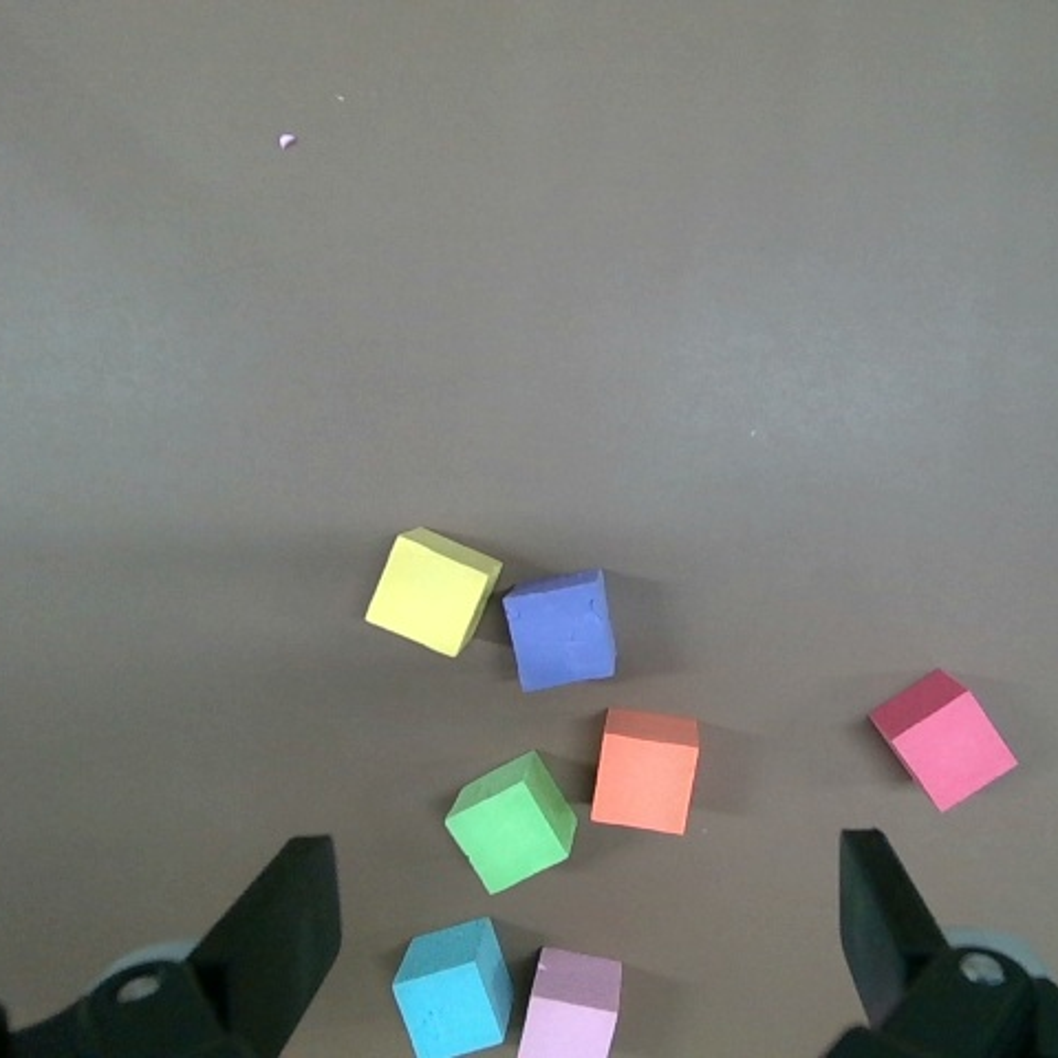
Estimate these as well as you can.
Q: If a robot asked for the item further right, in the camera's view, chose wrongly, which did it take, the orange block near x=649, y=761 or the pink block near x=937, y=728?
A: the orange block
Q: If the pink block near x=937, y=728 started tipping sideways toward the green block near x=512, y=821, which side of the pink block near x=937, y=728, right or left as the camera sees it, would need a brace?
A: left
Q: If the arm carries something sideways from the orange block near x=649, y=761 to the yellow block near x=437, y=583, which direction does it move across the picture, right or left?
A: left
